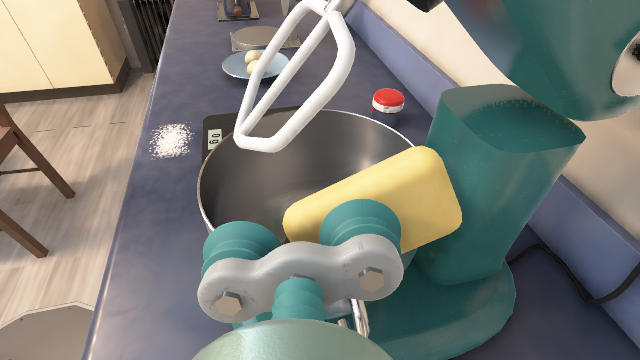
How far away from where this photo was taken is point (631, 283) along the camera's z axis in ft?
1.13

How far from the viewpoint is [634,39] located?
0.18 metres

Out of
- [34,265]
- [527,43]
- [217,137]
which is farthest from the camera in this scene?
[34,265]

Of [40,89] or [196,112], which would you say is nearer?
[196,112]

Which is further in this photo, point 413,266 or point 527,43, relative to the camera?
point 413,266

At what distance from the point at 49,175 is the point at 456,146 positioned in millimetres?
1948

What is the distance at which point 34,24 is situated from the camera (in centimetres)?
203.7

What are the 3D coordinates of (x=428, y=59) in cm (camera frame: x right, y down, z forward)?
(23.4, -26.0, 69.8)

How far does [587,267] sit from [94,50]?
2.79m

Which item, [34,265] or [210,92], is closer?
[210,92]

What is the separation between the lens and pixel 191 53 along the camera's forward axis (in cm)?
90.9

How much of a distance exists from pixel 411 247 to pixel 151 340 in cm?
34.9

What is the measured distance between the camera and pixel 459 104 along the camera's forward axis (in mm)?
299

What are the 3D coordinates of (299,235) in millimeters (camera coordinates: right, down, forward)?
(-8, 22, 129)

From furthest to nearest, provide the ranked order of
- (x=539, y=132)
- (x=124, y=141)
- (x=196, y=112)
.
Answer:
(x=124, y=141), (x=196, y=112), (x=539, y=132)

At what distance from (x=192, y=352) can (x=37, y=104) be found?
9.481ft

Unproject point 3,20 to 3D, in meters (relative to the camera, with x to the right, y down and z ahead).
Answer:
(-1.945, -0.980, 1.987)

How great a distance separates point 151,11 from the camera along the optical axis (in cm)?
235.1

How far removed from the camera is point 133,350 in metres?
0.35

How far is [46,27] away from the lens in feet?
6.77

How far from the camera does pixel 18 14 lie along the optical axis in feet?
6.51

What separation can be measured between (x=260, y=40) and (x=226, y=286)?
950 millimetres

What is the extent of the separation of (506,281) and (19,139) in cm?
190.2
